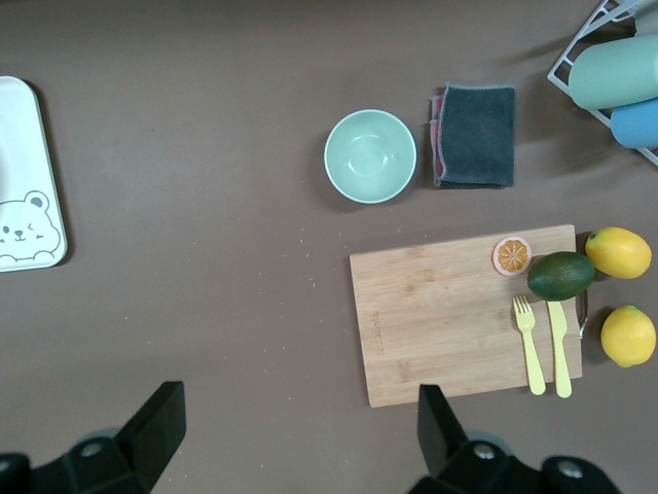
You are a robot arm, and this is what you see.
**Question:** Do you know how wide the orange slice is? Report lengths in centimeters. Digits only.
**Answer:** 5.6

**Question:** Between the avocado located at (x=560, y=275) and the orange slice located at (x=512, y=252), how far is it? Report lengths in centimeters. Digits only.
**Answer:** 7.0

**Question:** Tell me the distance between the camera and the rectangular wooden cutting board. Report lengths in centimeters. Digits only.
**Answer:** 58.9

